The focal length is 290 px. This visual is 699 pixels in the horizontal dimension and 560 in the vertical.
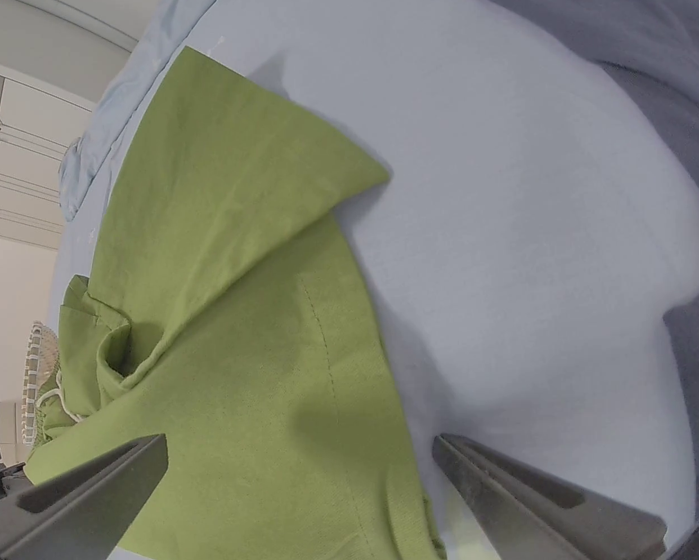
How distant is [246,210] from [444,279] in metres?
0.095

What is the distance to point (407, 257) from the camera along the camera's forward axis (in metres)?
0.101

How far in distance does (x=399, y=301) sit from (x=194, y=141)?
17.7 cm

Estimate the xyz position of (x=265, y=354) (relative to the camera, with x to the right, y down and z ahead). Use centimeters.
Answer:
(-3.2, 2.9, 10.7)

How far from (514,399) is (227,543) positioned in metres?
0.135

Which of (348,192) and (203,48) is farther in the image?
(203,48)

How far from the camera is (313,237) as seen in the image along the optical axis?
0.385ft

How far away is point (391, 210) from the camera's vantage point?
0.109 metres

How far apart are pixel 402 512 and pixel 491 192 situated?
0.104 metres

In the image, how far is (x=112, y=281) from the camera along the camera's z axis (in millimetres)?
198

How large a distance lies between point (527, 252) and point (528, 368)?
0.108 ft

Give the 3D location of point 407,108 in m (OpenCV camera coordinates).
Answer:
(0.026, -0.072, 0.116)

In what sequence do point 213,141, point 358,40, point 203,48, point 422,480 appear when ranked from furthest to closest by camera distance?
point 203,48 > point 213,141 > point 358,40 > point 422,480

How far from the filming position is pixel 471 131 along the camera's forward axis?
9.9cm

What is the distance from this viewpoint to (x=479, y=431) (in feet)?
0.244

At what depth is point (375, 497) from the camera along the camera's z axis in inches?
3.15

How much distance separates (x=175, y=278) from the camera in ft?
0.549

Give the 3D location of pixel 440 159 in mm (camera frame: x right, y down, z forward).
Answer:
(34, -44, 103)

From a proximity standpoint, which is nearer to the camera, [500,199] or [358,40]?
[500,199]

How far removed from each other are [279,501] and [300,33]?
279mm

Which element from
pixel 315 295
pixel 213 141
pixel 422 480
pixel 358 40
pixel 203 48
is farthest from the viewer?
pixel 203 48

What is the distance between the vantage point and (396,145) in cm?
11.5
